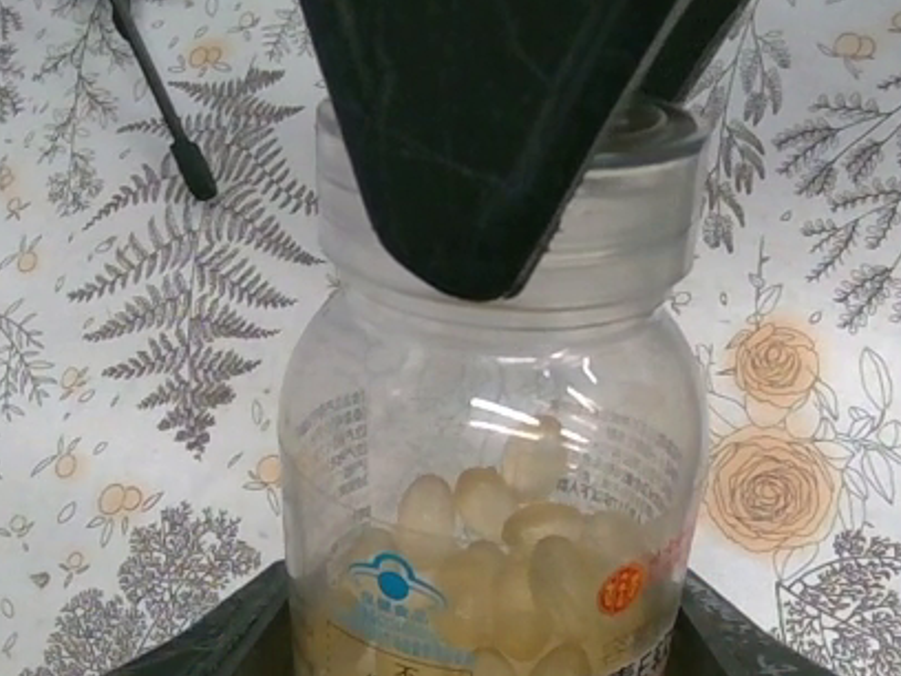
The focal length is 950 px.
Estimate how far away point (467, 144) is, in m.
0.071
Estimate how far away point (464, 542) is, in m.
0.096
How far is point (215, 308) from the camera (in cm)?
34.7
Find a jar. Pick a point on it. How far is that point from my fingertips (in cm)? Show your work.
Where the fingertips would meet: at (478, 583), depth ≈ 14.9 cm
Jar: at (502, 431), depth ≈ 9.3 cm
Ahead = object depth - fingertip depth = 9.3 - 14.9 = -5.6 cm
Right of the fingertips ≈ 0.3 cm
Down from the fingertips ≈ -2.2 cm
Distance = sqrt(ahead^2 + right^2 + down^2) = sqrt((-5.6)^2 + 0.3^2 + (-2.2)^2) = 6.0 cm
